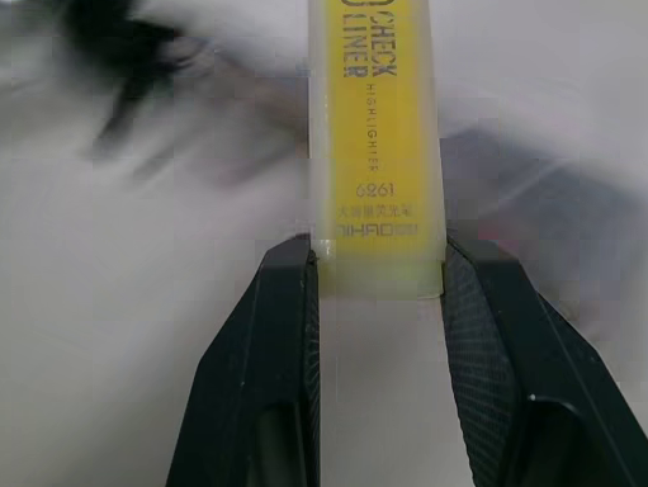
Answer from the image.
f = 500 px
Input: From where this photo was taken, how far away is the surface at (505,455)?
Output: 64 millimetres.
Input: How far is the surface at (500,336) from where the picture was taken?
Output: 64 millimetres.
Input: What's the camera depth reading for the surface at (318,230)?
Output: 92 millimetres.
